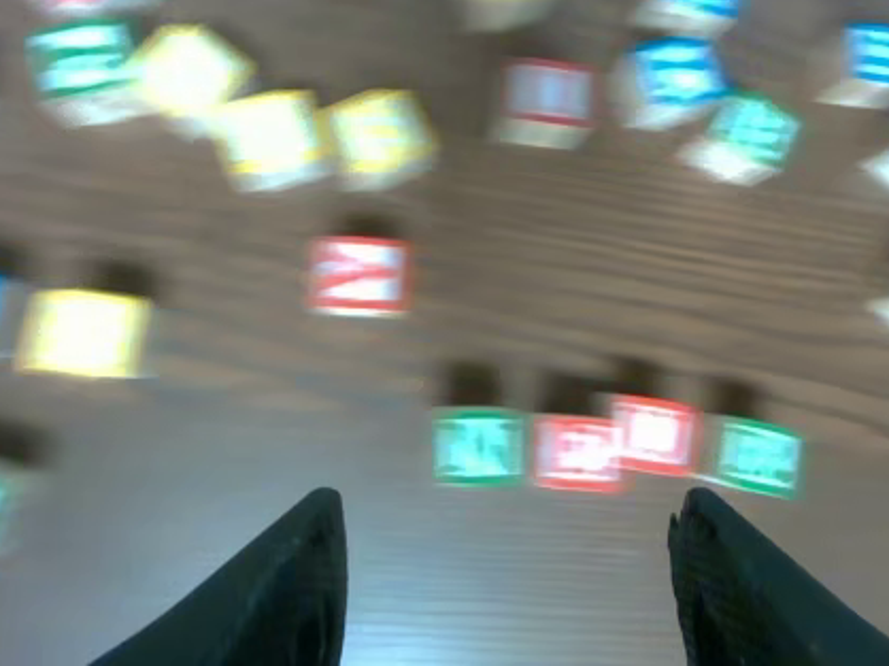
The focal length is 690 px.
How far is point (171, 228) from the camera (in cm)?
29.5
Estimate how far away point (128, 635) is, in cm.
27.2
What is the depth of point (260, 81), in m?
0.31
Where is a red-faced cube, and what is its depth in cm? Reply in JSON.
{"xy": [360, 264], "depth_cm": 27.8}
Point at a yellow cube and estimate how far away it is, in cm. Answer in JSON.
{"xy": [86, 326], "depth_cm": 25.5}
